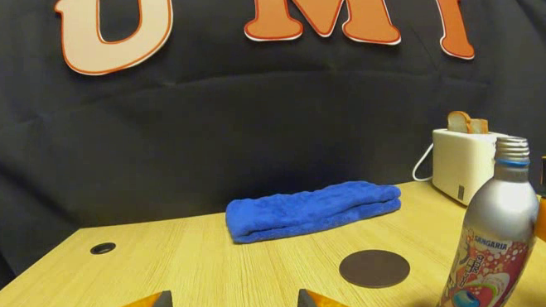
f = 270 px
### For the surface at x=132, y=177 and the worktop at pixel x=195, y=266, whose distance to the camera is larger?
surface at x=132, y=177

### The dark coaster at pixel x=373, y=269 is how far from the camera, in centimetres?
29.6

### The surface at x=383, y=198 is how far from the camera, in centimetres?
50.0

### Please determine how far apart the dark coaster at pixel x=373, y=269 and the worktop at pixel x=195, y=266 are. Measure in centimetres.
25.8

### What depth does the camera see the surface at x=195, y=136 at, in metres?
0.534

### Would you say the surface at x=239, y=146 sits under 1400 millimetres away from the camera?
yes

